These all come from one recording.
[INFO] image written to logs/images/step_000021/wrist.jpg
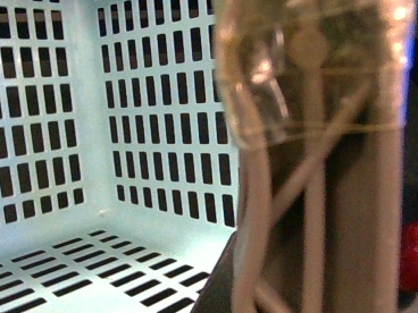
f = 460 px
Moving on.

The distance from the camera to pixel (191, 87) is 10.8in.
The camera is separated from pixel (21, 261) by 11.6in.
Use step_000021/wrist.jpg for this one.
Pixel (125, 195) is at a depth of 13.3in.
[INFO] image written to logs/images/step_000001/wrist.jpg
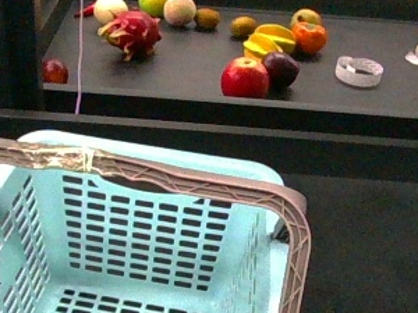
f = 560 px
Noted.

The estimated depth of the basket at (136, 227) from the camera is 25.1in.
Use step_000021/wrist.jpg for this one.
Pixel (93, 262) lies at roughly 11.2in from the camera.
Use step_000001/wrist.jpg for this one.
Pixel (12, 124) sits 33.9in from the camera.
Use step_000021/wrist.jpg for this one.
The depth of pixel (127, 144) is 12.9in.
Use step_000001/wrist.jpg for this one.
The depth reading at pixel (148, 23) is 49.1in.
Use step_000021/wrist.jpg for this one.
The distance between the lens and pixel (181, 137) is 11.6in.
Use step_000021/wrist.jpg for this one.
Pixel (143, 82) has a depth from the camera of 11.7in.
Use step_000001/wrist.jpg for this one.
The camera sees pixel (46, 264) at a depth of 26.1in.
